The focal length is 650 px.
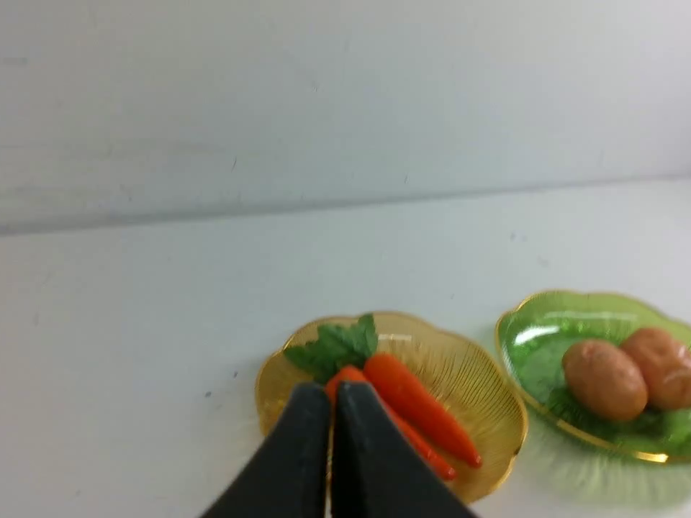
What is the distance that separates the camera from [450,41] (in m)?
0.883

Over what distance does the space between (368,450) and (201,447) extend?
1.734ft

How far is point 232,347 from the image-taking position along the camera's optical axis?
0.692 meters

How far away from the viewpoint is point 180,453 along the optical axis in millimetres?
574

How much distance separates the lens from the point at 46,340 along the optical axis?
67.3 cm

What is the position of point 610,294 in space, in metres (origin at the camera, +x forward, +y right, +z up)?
(0.785, 0.313, -0.042)

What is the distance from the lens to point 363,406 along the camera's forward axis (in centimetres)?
10.3

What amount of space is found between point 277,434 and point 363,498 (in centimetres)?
1.6

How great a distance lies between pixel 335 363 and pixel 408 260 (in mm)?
285

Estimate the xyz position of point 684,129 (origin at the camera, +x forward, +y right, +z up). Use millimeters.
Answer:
(1141, 578, 220)

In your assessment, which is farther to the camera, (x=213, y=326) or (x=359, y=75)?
(x=359, y=75)

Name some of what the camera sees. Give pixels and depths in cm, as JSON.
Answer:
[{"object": "carrots", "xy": [412, 403], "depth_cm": 58.3}, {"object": "amber plate", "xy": [476, 403], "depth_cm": 63.9}]

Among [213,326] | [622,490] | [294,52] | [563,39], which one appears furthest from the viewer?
[563,39]

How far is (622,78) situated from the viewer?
1.024m

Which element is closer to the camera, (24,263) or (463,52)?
(24,263)

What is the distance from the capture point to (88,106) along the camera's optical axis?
2.526 feet

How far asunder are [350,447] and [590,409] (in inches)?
23.64

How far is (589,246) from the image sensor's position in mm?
960
